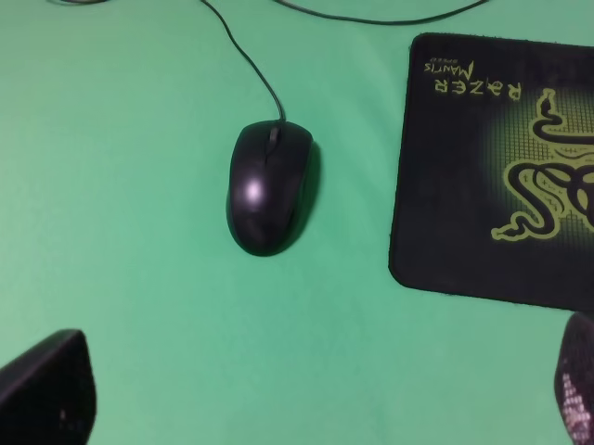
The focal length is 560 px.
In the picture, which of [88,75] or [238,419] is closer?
[238,419]

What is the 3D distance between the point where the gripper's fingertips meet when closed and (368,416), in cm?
25.5

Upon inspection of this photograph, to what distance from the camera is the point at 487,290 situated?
0.392 m

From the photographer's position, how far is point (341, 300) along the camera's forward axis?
39.3cm

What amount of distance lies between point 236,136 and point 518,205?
22.5cm

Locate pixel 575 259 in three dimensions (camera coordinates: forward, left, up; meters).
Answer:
(0.401, -0.194, -0.024)

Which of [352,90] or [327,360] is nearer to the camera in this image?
[327,360]

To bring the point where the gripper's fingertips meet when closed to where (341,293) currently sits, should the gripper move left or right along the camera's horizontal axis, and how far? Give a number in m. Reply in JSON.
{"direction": "right", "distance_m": 0.024}

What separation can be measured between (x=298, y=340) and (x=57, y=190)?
220 mm

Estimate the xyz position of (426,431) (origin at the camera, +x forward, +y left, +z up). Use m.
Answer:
(0.355, -0.078, -0.129)

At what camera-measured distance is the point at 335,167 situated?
0.442 m

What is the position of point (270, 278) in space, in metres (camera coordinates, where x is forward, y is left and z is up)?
(0.401, 0.022, -0.038)

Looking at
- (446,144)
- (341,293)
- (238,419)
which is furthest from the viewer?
(446,144)

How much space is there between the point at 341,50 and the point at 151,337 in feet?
0.955

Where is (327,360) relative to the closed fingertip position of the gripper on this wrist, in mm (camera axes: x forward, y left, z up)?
(251, -13, -59)

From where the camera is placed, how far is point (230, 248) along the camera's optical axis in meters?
0.412

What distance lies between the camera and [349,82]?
0.481 metres

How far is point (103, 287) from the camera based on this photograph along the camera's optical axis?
39.9 centimetres

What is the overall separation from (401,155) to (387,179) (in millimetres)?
24

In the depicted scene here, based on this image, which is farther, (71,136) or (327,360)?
(71,136)

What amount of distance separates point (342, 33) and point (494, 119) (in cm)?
15.5

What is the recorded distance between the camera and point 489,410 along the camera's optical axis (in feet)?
1.181

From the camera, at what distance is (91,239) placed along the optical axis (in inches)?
16.39

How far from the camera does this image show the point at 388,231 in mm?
416

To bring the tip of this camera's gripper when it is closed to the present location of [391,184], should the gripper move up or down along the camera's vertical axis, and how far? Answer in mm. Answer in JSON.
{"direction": "up", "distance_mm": 62}

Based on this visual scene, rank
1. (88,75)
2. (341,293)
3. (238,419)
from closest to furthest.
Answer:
(238,419)
(341,293)
(88,75)

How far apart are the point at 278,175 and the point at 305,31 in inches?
6.94
